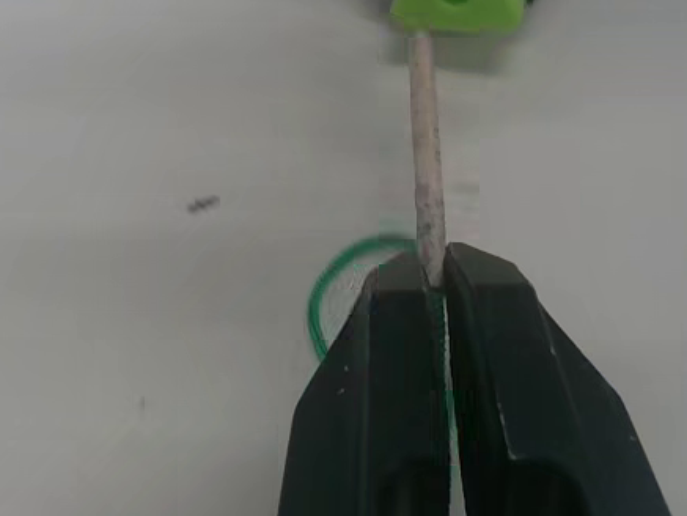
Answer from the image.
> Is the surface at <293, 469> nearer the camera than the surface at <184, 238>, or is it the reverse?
surface at <293, 469>
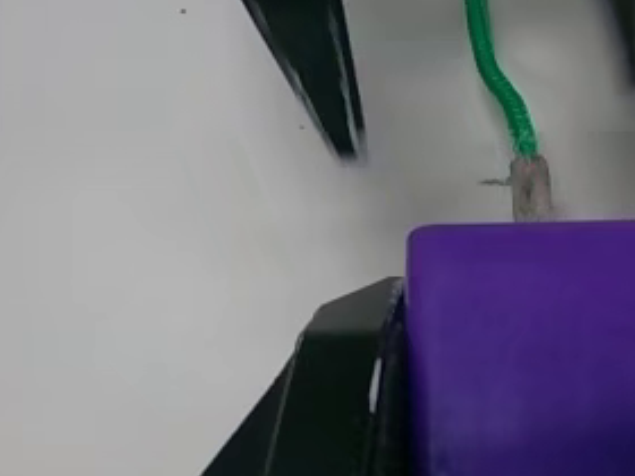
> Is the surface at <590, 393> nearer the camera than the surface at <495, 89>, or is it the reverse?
surface at <590, 393>
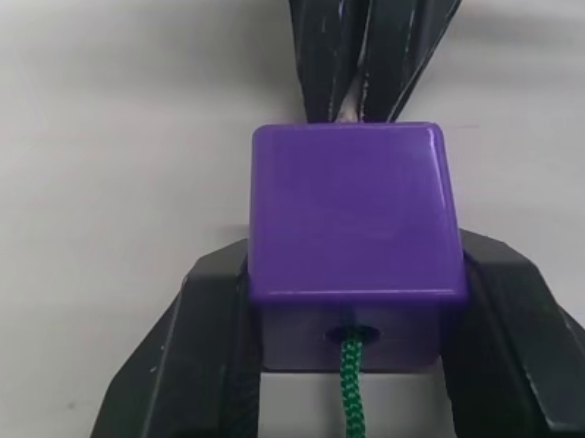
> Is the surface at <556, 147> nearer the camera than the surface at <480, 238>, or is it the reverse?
surface at <480, 238>
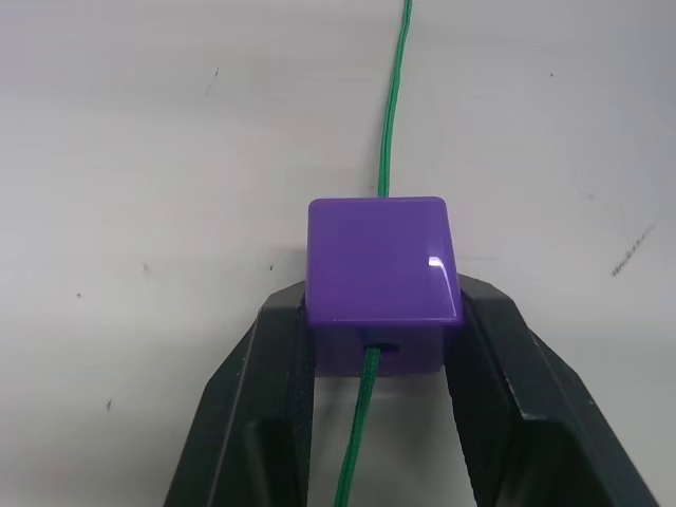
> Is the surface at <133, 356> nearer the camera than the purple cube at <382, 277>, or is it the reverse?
purple cube at <382, 277>
